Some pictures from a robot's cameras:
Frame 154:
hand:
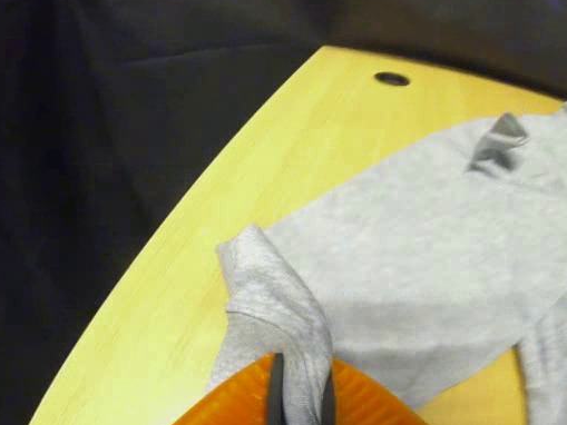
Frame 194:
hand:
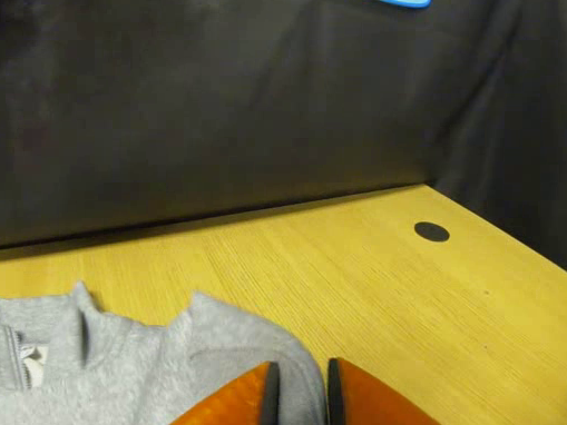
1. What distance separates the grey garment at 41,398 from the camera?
Roughly 173 mm.
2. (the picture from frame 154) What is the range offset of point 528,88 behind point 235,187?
Roughly 180 mm.
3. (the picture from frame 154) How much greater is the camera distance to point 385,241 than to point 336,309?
Roughly 42 mm.
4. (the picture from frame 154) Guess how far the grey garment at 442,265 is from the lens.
Roughly 206 mm.
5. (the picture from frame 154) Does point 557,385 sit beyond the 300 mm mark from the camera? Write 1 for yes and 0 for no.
0
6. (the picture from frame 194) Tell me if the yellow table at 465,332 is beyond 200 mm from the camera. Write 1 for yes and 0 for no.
1
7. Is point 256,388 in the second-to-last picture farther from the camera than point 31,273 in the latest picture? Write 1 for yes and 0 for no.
0
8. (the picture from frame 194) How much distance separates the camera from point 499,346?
Roughly 260 mm.
